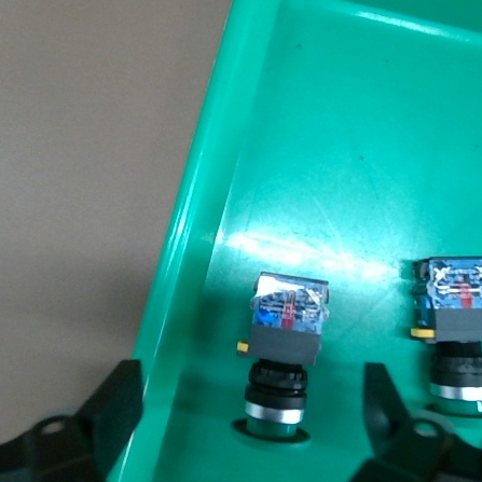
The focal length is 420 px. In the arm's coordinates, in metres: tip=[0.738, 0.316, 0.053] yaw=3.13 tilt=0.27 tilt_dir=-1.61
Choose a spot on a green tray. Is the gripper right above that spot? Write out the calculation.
Green tray: at (402, 114)
Spot straight below the gripper: (260, 364)
Gap right in the picture ≈ 0.081 m
Gap up in the picture ≈ 0.131 m
Picture right, in the arm's axes = (cos(yaw), sin(yaw)) = (cos(3.13), sin(3.13)) = (-1.000, 0.012)
Picture up, in the arm's axes = (-sin(yaw), cos(yaw)) = (-0.012, -1.000)
Move = gap right × picture right + gap up × picture up = 0.081 × (-1.000, 0.012) + 0.131 × (-0.012, -1.000) = (-0.083, -0.130) m
Target = tip + move = (0.738, 0.316) + (-0.083, -0.130) = (0.655, 0.186) m
Length of the move = √((-0.083)² + (-0.130)²) = 0.154 m
Lined up (within 0.02 m)? 0.154 ≥ 0.02, so no
